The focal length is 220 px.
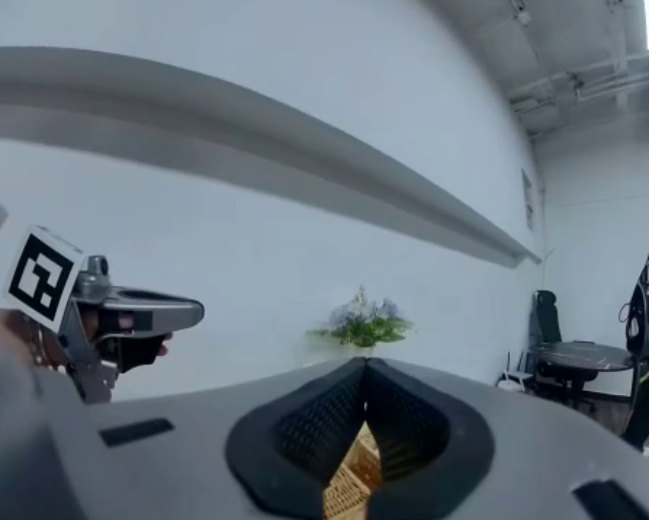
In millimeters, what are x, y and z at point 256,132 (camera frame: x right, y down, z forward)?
(-195, -339, 549)

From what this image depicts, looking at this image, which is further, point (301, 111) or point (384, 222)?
point (384, 222)

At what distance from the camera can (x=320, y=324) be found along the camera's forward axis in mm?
636

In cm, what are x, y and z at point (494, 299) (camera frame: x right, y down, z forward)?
(116.9, 29.2, 122.4)

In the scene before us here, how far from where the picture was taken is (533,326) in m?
1.461

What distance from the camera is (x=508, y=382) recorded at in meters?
1.153

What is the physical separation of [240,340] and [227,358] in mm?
55

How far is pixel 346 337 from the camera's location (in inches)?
19.82

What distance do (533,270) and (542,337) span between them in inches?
27.04

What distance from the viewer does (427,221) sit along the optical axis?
2.882ft

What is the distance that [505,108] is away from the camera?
1.306 metres

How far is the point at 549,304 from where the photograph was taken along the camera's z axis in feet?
4.737

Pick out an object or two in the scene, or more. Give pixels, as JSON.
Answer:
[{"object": "box", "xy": [349, 472]}]

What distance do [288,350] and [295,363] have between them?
0.046 metres

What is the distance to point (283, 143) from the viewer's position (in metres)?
0.585

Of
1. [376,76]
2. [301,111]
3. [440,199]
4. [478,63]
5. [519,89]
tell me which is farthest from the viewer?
[519,89]

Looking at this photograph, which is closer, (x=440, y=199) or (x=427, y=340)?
(x=440, y=199)

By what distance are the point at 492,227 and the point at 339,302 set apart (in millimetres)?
970
